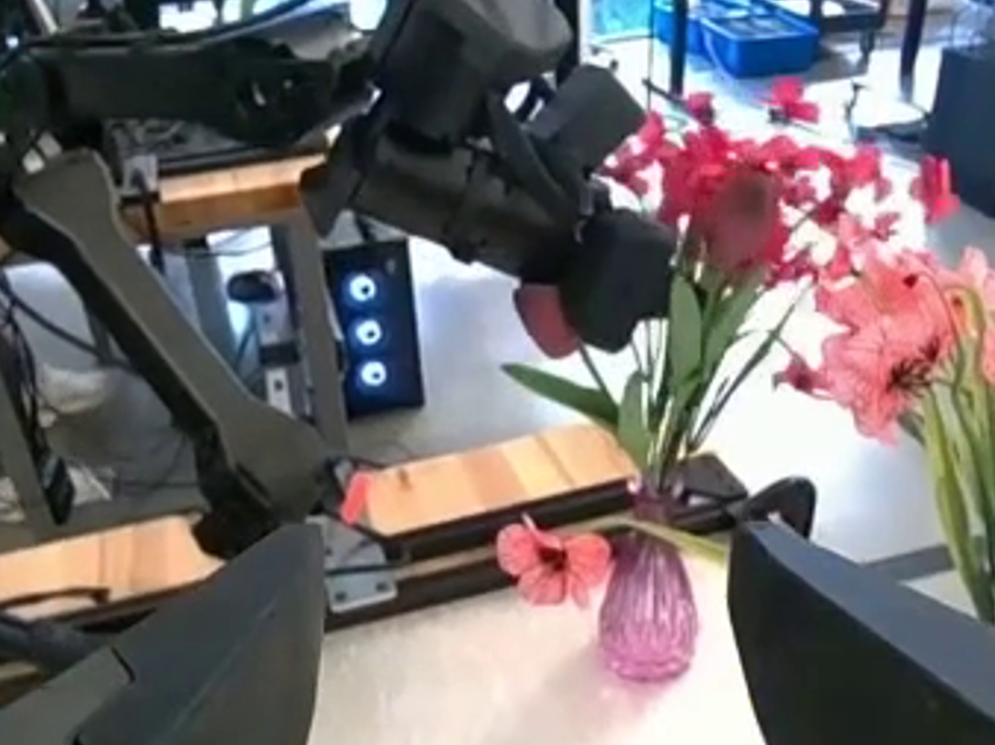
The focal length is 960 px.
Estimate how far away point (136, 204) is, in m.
1.532
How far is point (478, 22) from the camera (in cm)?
39.2
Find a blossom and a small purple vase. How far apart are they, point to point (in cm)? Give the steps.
Blossom: at (554, 563), depth ≈ 30.4 cm
Small purple vase: at (646, 622), depth ≈ 64.8 cm
Offset across the image ≈ 13.5 cm
Depth offset = 64.8 − 30.4 = 34.4 cm
Straight-line distance = √(offset across the image² + depth offset²) = √(13.5² + 34.4²) = 37.0 cm
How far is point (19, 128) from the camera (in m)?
0.560
